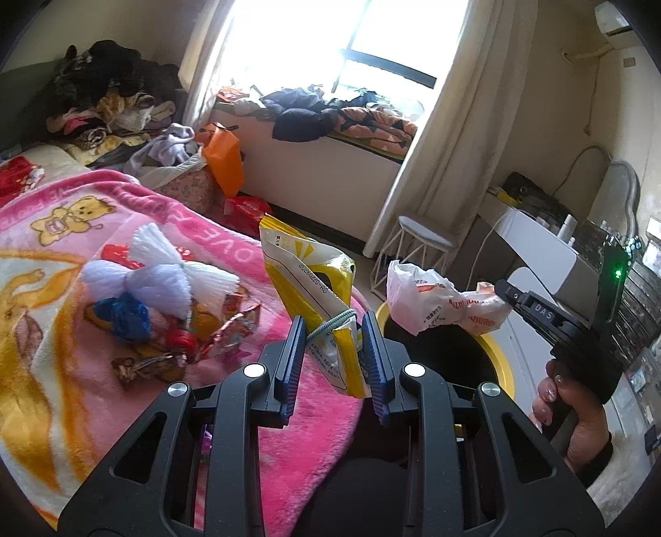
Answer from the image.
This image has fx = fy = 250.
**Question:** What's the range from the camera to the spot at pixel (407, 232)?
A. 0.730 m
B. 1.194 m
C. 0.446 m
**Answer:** B.

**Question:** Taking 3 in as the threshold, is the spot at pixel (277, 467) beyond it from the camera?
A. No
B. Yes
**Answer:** B.

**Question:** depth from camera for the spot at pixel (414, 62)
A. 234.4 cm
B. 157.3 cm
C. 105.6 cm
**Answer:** B.

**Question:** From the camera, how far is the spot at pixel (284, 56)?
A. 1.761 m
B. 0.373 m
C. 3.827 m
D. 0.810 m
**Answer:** A.

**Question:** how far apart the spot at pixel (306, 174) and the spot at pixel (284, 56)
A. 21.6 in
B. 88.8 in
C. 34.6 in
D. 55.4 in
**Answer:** D.

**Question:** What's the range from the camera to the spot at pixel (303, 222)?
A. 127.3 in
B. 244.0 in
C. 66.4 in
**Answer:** C.

